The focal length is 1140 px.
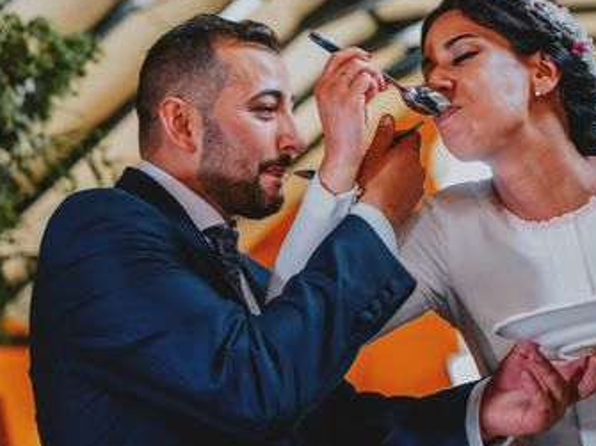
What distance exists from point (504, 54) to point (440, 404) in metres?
0.56

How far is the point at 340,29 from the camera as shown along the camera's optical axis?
12399 mm

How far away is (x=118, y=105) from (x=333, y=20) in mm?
2306

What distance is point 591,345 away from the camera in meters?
1.39

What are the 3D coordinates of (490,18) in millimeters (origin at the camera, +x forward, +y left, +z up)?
(1821, -308, 328)

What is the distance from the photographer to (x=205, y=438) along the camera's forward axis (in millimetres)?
1370

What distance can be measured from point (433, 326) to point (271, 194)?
13.4m

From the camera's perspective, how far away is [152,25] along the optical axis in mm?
9614

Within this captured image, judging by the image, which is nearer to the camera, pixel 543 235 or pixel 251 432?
pixel 251 432

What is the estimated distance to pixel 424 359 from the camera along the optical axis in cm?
1470

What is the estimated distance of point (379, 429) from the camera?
5.66 ft

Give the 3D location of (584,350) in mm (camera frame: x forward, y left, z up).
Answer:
(1417, -349, -155)

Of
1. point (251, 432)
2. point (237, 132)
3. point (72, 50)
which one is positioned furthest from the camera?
point (72, 50)

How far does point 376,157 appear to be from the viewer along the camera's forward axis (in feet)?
4.96

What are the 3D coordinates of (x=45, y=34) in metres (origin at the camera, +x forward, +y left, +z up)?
(2.89, 0.65, 0.49)

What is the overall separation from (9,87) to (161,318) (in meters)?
1.69

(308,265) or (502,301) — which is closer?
(308,265)

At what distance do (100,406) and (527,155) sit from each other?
0.80 metres

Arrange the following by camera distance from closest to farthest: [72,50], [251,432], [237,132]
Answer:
1. [251,432]
2. [237,132]
3. [72,50]

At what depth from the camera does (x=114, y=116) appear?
387 inches

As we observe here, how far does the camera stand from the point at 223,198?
1.61 metres

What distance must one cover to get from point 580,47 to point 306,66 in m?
10.9

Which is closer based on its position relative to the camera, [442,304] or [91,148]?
[442,304]
